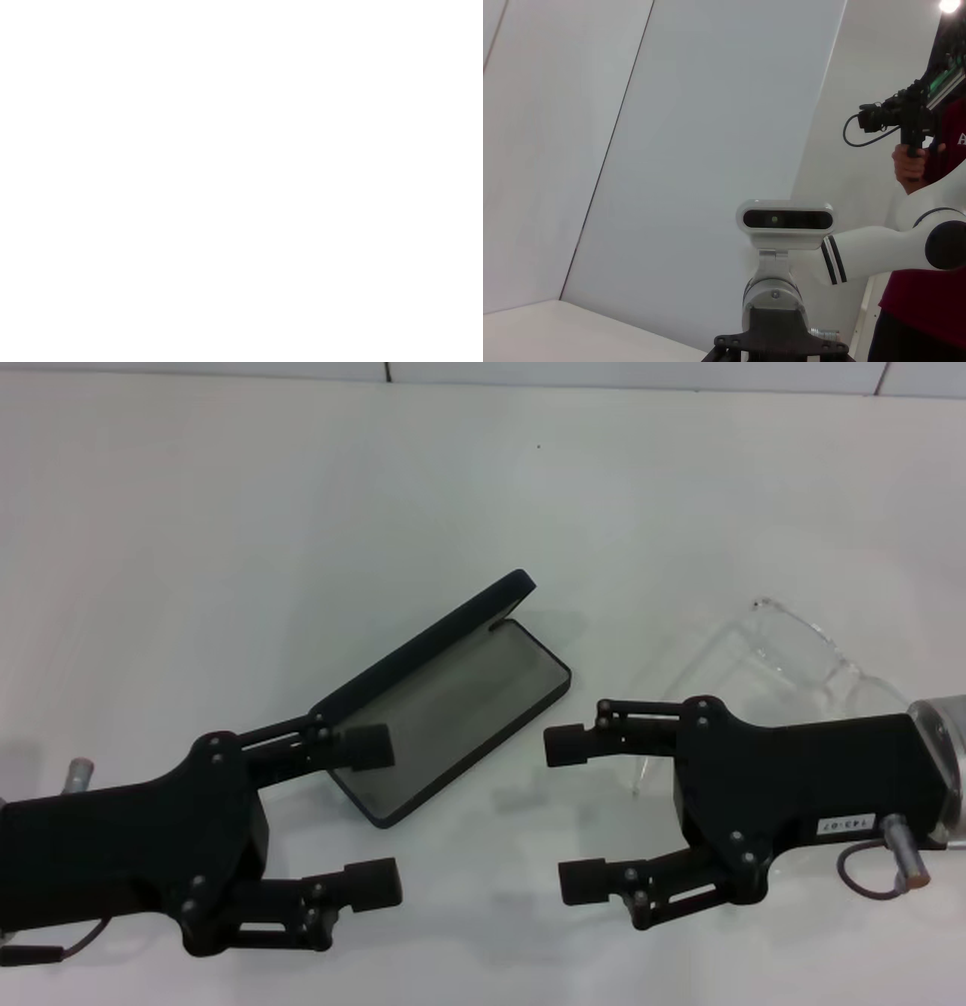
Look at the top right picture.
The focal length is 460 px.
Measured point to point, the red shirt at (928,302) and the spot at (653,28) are 86.5 cm apart.
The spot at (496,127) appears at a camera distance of 64.1 cm.
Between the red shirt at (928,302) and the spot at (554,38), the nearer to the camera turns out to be the spot at (554,38).
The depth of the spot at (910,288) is 107.8 cm.
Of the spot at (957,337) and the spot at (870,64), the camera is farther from the spot at (870,64).
